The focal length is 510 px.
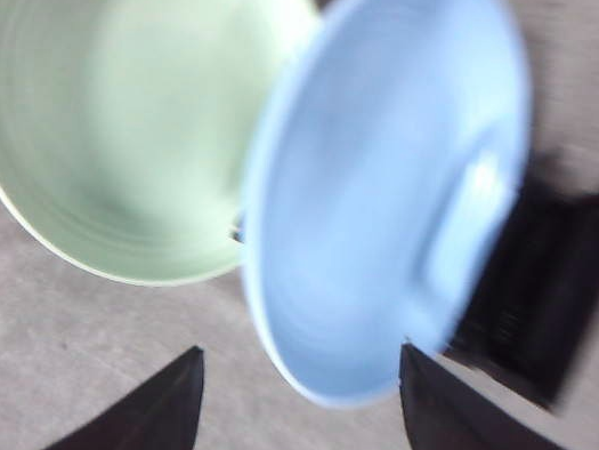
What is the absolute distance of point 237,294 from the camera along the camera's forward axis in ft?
1.100

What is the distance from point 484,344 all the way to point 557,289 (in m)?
0.052

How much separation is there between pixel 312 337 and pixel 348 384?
29 mm

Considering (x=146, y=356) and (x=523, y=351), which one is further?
(x=146, y=356)

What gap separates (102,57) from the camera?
10.48 inches

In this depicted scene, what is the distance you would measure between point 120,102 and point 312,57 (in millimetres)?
139

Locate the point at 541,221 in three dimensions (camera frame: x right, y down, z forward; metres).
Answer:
(0.141, -0.002, 0.301)

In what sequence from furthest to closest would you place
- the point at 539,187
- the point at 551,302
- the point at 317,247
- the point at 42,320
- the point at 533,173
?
the point at 42,320 → the point at 533,173 → the point at 539,187 → the point at 551,302 → the point at 317,247

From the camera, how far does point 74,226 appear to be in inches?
10.28

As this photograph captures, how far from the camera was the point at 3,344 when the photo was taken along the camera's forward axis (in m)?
0.356

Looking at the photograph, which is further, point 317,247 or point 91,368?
point 91,368

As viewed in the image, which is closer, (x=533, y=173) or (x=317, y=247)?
(x=317, y=247)

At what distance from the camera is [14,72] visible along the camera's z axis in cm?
23.4

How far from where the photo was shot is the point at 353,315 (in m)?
0.256

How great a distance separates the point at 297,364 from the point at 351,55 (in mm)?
129

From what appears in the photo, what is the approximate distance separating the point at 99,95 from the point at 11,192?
0.069 metres

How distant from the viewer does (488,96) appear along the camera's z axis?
268mm

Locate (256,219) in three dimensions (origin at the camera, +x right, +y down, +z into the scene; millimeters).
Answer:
(-15, -2, 174)

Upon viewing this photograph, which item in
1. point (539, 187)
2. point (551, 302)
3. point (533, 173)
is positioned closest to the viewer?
point (551, 302)

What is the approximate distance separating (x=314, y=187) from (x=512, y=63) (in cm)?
12.2

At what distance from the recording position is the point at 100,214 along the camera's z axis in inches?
10.84

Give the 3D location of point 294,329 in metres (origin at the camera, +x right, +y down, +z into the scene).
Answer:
(-0.002, 0.046, 0.223)

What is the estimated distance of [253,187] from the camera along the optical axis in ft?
0.570
